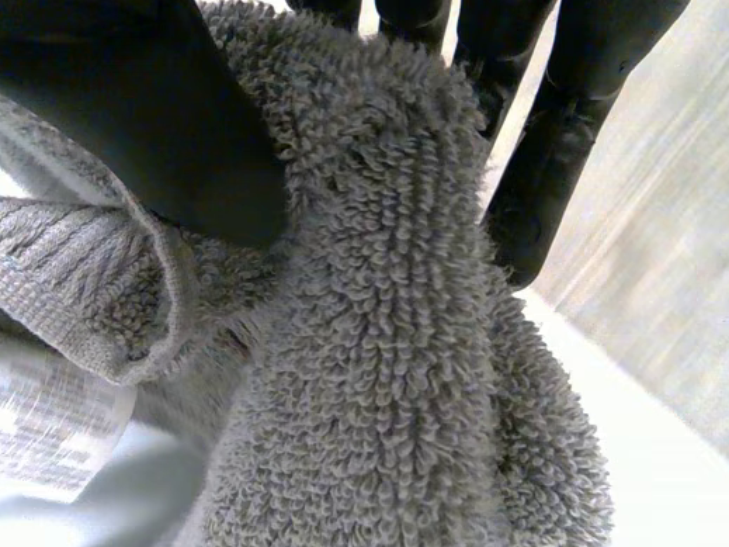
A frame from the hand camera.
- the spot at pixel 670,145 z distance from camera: 579 millimeters
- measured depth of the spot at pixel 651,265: 620 millimeters
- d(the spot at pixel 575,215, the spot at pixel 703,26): 212 millimeters
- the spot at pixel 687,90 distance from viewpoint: 557 millimeters
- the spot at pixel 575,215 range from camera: 636 millimeters
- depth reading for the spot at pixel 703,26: 533 millimeters
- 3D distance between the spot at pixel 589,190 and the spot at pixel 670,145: 87 millimeters
